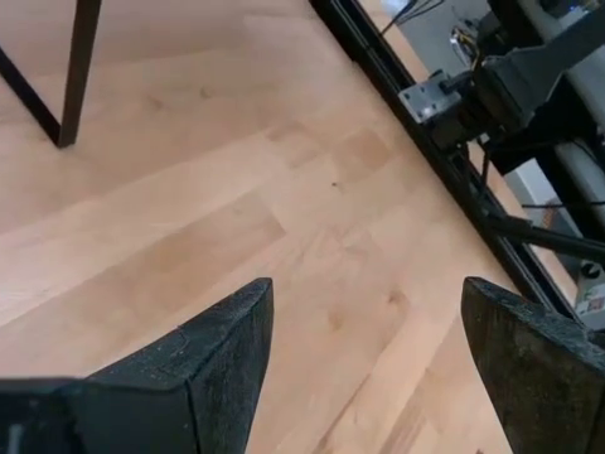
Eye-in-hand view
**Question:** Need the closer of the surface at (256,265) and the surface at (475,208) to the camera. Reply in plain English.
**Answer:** Comparing how far the surface at (256,265) and the surface at (475,208) are from the camera, the nearer is the surface at (256,265).

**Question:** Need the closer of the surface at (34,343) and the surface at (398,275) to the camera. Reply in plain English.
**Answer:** Comparing how far the surface at (34,343) and the surface at (398,275) are from the camera, the nearer is the surface at (34,343).

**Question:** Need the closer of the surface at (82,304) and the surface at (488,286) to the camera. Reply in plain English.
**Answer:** Comparing how far the surface at (82,304) and the surface at (488,286) are from the camera, the nearer is the surface at (488,286).

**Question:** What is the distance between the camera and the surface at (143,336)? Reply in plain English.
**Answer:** The distance between the camera and the surface at (143,336) comes out to 26.2 cm.

